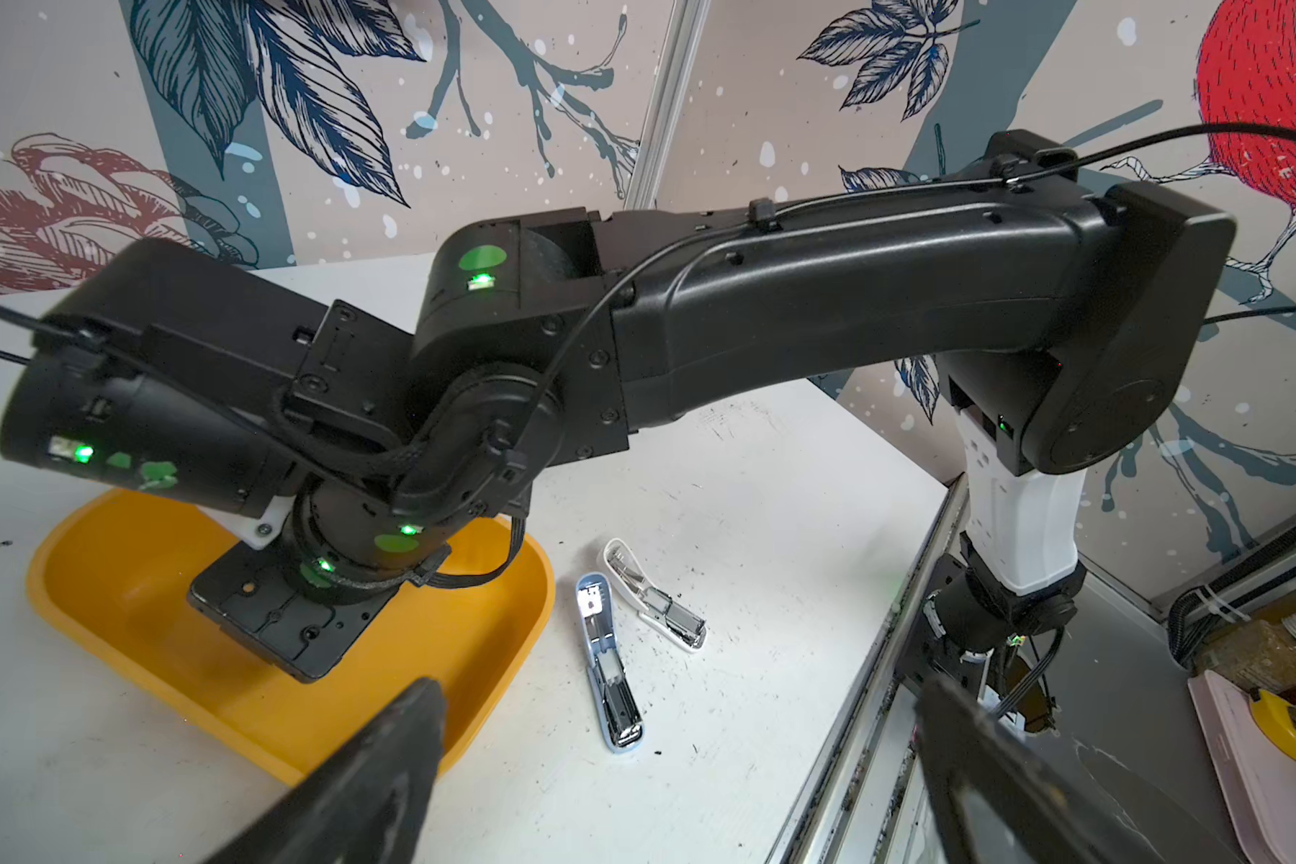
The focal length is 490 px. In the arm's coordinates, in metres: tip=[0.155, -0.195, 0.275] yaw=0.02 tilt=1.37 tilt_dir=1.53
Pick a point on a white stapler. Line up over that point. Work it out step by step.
White stapler: pixel (657, 599)
Where the gripper would land: below the picture
Error right in the picture ≈ 0.070 m
Error up in the picture ≈ 0.186 m
Picture right, in the arm's axes = (cos(yaw), sin(yaw)) = (cos(0.02), sin(0.02)) = (1.000, 0.020)
Picture up, in the arm's axes = (-sin(yaw), cos(yaw)) = (-0.020, 1.000)
Move = error right * picture right + error up * picture up = 0.070 * (1.000, 0.020) + 0.186 * (-0.020, 1.000) = (0.066, 0.187) m
Goal = tip + move = (0.155, -0.195) + (0.066, 0.187) = (0.221, -0.008) m
Length of the move = sqrt(0.066^2 + 0.187^2) = 0.198 m
Lined up already (within 0.02 m)? 0.198 >= 0.02, so no
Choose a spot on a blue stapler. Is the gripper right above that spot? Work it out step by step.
Blue stapler: pixel (610, 675)
Where the gripper would land: below the picture
Error right in the picture ≈ 0.036 m
Error up in the picture ≈ 0.123 m
Picture right, in the arm's axes = (cos(yaw), sin(yaw)) = (cos(0.02), sin(0.02)) = (1.000, 0.020)
Picture up, in the arm's axes = (-sin(yaw), cos(yaw)) = (-0.020, 1.000)
Move = error right * picture right + error up * picture up = 0.036 * (1.000, 0.020) + 0.123 * (-0.020, 1.000) = (0.034, 0.124) m
Goal = tip + move = (0.155, -0.195) + (0.034, 0.124) = (0.189, -0.071) m
Length of the move = sqrt(0.034^2 + 0.124^2) = 0.129 m
Lined up (within 0.02 m)? 0.129 >= 0.02, so no
